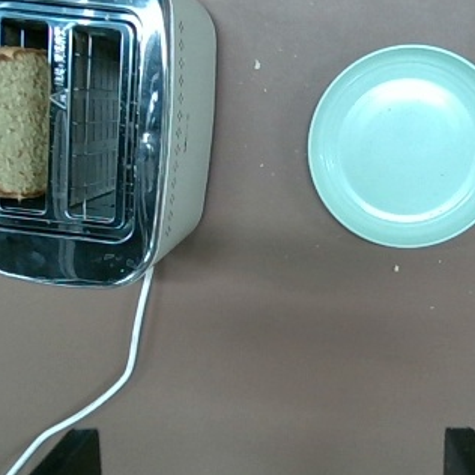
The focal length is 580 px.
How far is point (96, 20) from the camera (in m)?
0.403
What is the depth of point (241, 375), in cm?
64.8
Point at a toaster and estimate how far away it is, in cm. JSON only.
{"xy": [128, 41], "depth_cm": 40.6}
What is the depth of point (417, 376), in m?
0.641
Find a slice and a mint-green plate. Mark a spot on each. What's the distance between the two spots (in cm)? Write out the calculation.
Slice: pixel (0, 84), depth ≈ 39.0 cm
Mint-green plate: pixel (412, 142), depth ≈ 58.5 cm
Gap across the image ≈ 31.1 cm
Depth gap = 58.5 - 39.0 = 19.5 cm
Distance = sqrt(gap across the image^2 + depth gap^2) = sqrt(31.1^2 + 19.5^2) = 36.7 cm
